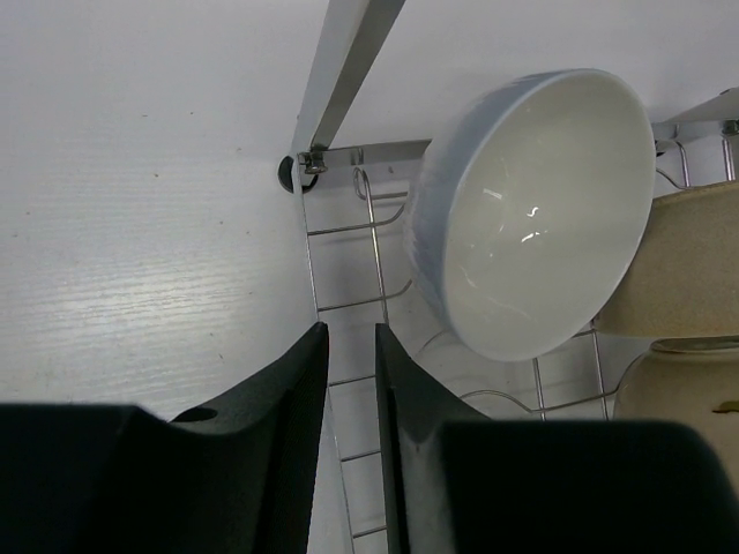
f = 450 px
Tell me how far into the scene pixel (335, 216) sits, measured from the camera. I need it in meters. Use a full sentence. In this image, the depth of pixel (335, 216) is roughly 0.276 meters.
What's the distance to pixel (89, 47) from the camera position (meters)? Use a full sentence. The distance between the lens and pixel (89, 47) is 0.247 meters.
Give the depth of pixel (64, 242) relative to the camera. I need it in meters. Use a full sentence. In camera coordinates, pixel (64, 242) has a depth of 0.241 meters.
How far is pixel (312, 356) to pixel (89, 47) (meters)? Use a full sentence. The estimated distance from pixel (89, 47) to pixel (312, 356) is 0.240 meters.
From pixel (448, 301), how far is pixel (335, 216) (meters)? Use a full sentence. In the real scene, pixel (448, 301) and pixel (335, 216) are separated by 0.131 meters, point to point.
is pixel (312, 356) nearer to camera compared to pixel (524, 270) yes
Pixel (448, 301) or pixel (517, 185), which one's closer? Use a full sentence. Of pixel (517, 185) and pixel (448, 301), the camera is closer to pixel (448, 301).
